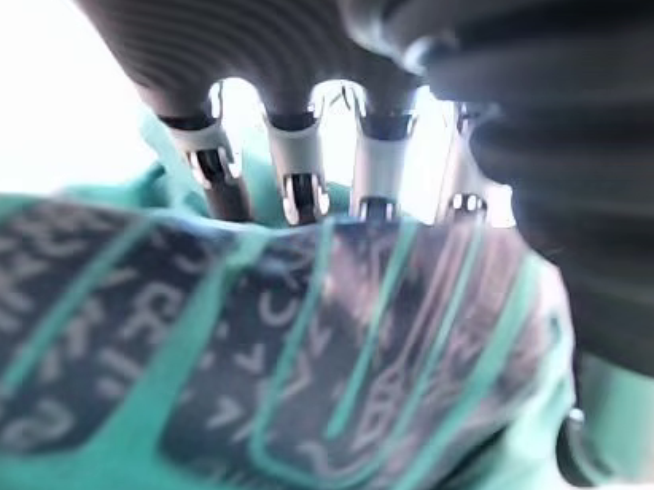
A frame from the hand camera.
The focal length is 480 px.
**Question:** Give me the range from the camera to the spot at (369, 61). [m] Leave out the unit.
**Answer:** 0.092

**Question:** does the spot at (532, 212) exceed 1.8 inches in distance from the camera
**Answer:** yep

